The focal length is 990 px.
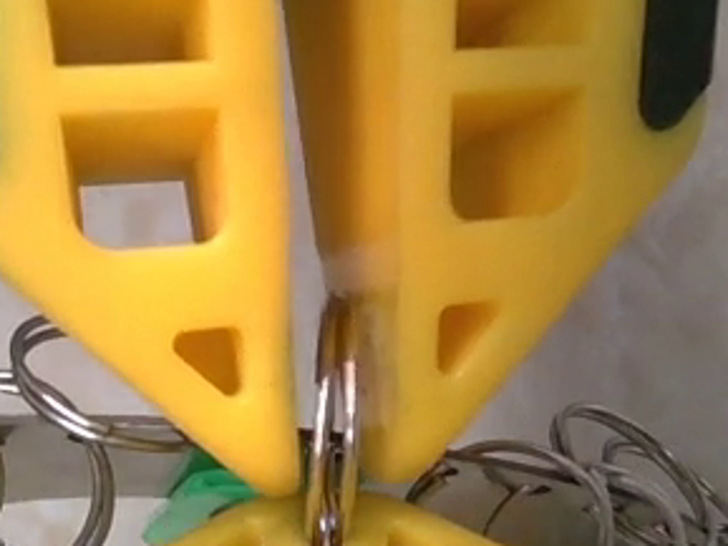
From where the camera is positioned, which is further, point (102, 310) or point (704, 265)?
point (704, 265)

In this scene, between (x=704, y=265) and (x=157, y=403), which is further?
(x=704, y=265)

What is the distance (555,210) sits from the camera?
0.259 feet

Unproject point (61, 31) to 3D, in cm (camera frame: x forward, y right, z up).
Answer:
(7.4, -2.3, 1.9)

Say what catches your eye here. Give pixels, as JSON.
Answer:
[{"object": "keyring", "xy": [331, 401]}, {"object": "green key", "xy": [185, 504]}]

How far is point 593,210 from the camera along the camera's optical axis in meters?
0.079

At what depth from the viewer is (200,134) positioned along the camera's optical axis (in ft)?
0.242

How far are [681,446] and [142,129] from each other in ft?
1.502

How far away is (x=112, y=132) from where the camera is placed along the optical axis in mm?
71

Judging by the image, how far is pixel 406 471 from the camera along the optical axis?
0.084 meters

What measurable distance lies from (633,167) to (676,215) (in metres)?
0.489

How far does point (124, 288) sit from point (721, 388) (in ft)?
1.576

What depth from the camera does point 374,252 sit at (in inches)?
3.27

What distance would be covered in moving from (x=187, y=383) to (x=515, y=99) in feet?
0.110

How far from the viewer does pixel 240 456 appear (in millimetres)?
78

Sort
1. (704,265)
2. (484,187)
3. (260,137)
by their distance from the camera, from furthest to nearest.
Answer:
(704,265), (484,187), (260,137)

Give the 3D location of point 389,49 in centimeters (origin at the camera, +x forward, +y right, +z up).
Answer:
(7.4, 0.2, 1.7)

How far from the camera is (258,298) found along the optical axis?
0.074 meters
